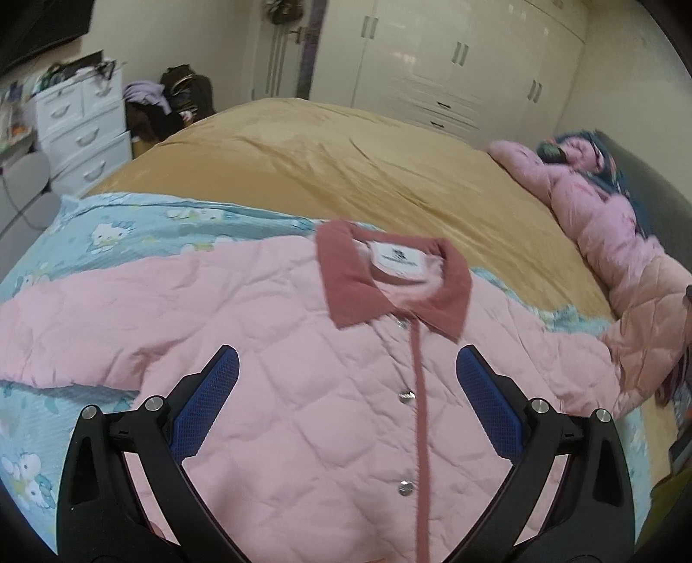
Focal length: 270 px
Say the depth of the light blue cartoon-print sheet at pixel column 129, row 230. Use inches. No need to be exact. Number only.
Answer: 13
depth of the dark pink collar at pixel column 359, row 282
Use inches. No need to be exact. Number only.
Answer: 13
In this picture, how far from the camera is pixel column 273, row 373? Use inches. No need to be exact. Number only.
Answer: 10
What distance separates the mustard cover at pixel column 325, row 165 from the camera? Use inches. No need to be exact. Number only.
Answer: 25
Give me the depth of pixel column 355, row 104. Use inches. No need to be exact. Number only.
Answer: 81
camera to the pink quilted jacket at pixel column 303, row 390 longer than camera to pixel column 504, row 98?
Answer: no
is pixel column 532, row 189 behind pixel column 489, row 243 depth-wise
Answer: yes
